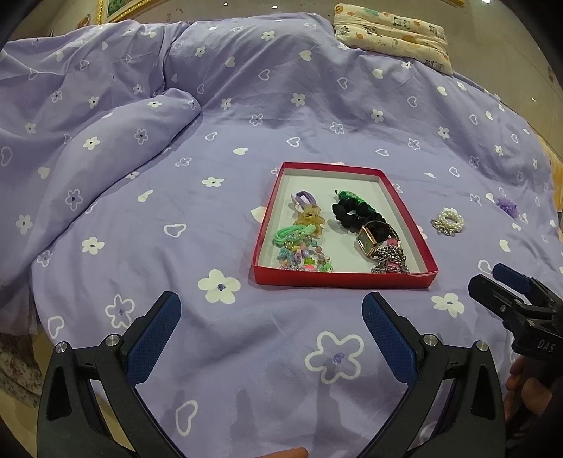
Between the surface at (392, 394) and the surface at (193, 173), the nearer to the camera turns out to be the surface at (392, 394).
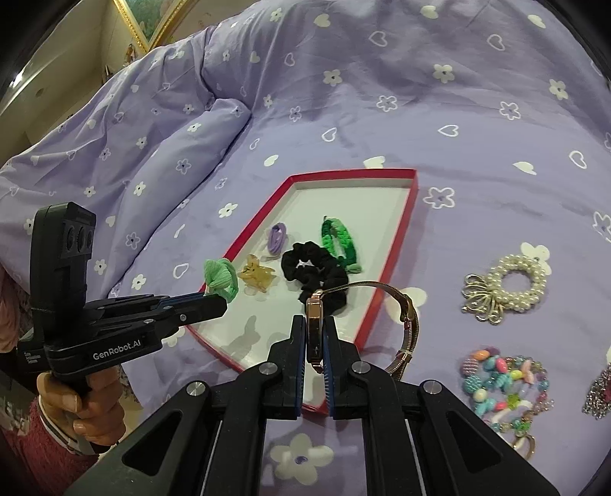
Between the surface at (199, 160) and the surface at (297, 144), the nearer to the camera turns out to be the surface at (297, 144).
